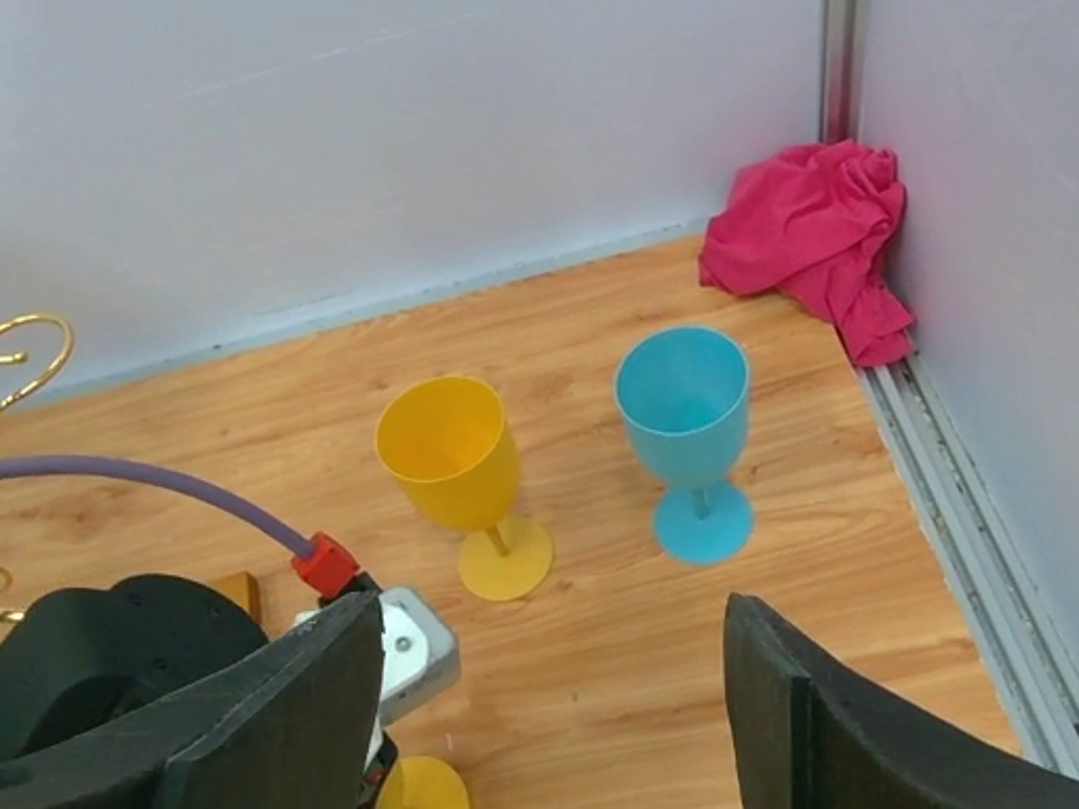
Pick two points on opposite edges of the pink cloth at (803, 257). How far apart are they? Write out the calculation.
True span ≈ 15.2 cm
Edge pixels: (700, 264), (881, 252)
Span in the image = √((881 − 700)² + (264 − 252)²) = 181 px
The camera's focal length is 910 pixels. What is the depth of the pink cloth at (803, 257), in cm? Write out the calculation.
Distance = focal length × true span / span in the image = 910 × 15.2 / 181 = 76.4 cm
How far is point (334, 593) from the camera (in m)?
0.35
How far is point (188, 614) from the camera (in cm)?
28.4
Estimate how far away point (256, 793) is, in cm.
9.2
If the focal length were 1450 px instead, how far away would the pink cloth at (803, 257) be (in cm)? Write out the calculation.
Distance = focal length × true span / span in the image = 1450 × 15.2 / 181 = 121.8 cm
